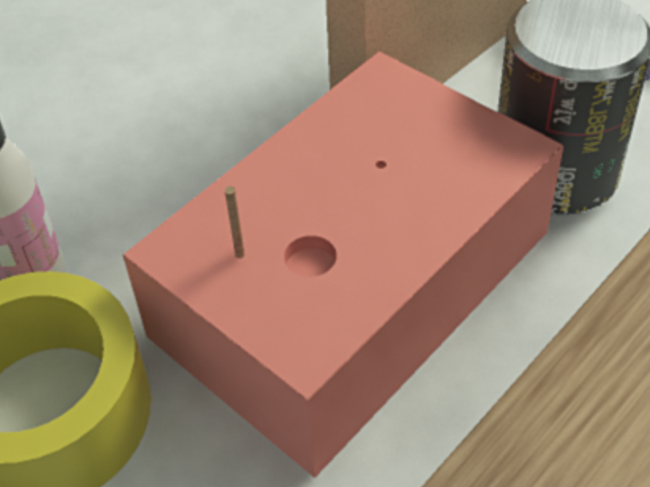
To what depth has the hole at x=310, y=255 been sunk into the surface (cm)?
1
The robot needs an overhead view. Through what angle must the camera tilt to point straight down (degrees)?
39
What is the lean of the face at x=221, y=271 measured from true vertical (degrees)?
90
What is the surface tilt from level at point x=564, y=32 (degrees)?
0
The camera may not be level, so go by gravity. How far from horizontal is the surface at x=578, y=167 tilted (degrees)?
90
